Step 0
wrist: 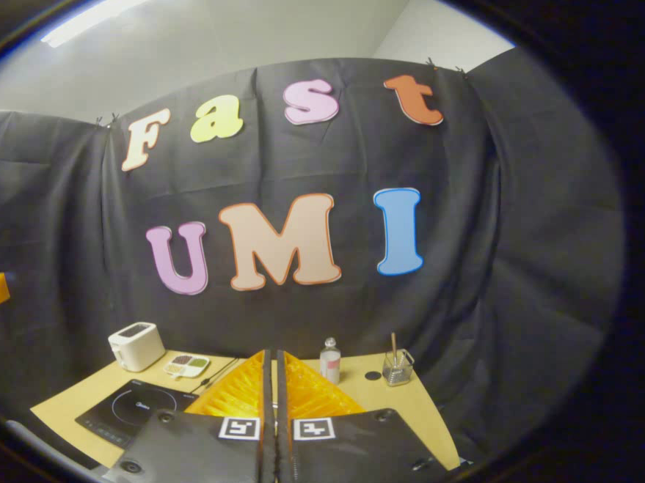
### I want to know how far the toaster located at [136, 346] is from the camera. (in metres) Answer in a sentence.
The scene depth at the toaster located at [136, 346] is 0.552 m.

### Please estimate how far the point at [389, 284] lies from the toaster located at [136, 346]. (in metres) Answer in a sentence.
Going straight from the point at [389, 284] to the toaster located at [136, 346] covers 0.912 m.

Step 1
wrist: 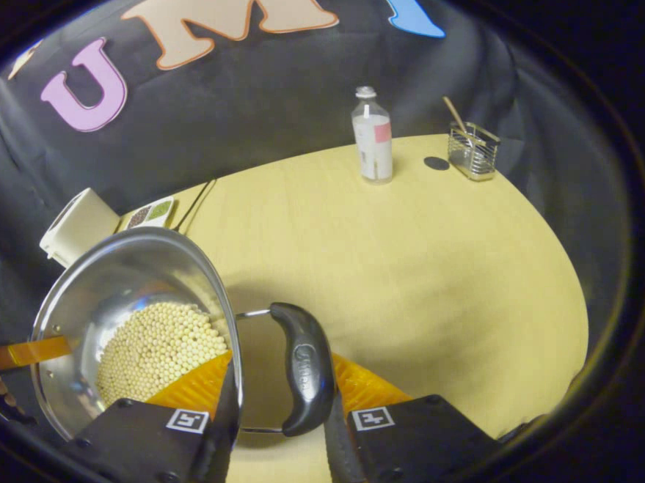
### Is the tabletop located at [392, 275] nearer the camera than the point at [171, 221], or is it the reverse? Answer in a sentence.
Looking at the tabletop located at [392, 275] and the point at [171, 221], the camera sits closer to the tabletop located at [392, 275].

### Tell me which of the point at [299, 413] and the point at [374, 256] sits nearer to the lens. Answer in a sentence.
In the depth comparison of the point at [299, 413] and the point at [374, 256], the closer one is the point at [299, 413].

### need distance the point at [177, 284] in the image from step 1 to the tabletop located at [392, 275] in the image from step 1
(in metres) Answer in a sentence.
The actual distance between the point at [177, 284] in the image from step 1 and the tabletop located at [392, 275] in the image from step 1 is close to 0.241 m.

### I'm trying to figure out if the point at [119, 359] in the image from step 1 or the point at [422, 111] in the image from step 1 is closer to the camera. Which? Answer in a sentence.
For the point at [119, 359] in the image from step 1 versus the point at [422, 111] in the image from step 1, closer to the camera is the point at [119, 359] in the image from step 1.

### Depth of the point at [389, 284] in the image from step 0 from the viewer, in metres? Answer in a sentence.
The z-distance from the camera to the point at [389, 284] in the image from step 0 is 0.736 m.

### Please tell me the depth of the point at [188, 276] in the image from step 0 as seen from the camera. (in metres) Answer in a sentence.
The range from the camera to the point at [188, 276] in the image from step 0 is 0.738 m.

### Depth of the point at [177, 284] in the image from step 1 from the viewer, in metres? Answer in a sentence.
Along the camera's viewing axis, the point at [177, 284] in the image from step 1 is 0.174 m out.

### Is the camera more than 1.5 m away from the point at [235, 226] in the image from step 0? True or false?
false

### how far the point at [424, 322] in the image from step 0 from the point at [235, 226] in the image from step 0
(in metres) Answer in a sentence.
Going straight from the point at [424, 322] in the image from step 0 to the point at [235, 226] in the image from step 0 covers 0.761 m.

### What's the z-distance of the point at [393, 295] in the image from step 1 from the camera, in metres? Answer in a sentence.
The z-distance from the camera to the point at [393, 295] in the image from step 1 is 0.266 m.

